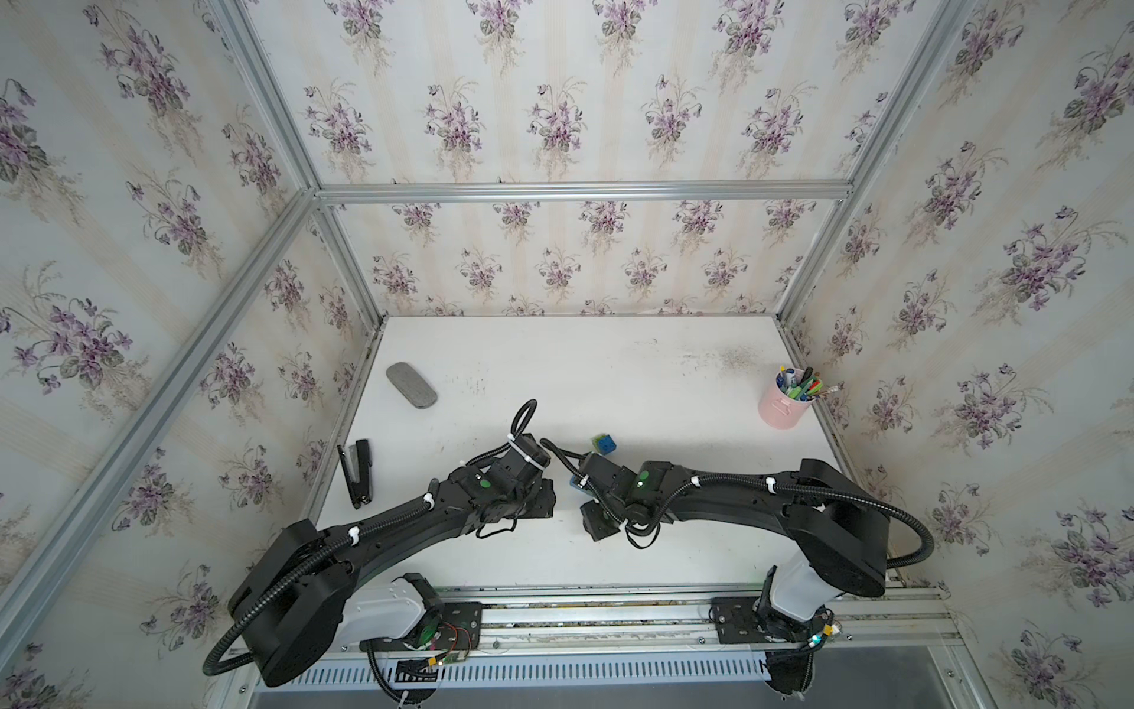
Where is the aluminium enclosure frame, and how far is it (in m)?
(108, 486), 0.504 m
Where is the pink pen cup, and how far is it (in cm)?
(778, 409), 94.5 cm
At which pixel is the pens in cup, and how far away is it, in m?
(792, 382), 0.963 m
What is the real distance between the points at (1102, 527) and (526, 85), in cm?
110.4
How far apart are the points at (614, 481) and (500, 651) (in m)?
0.356
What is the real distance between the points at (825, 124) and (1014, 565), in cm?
84.0
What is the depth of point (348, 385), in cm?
111.6
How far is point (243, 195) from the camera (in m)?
0.763
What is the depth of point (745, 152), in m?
0.933
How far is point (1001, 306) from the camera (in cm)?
67.9
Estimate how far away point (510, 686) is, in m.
0.695
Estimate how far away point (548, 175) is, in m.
0.968
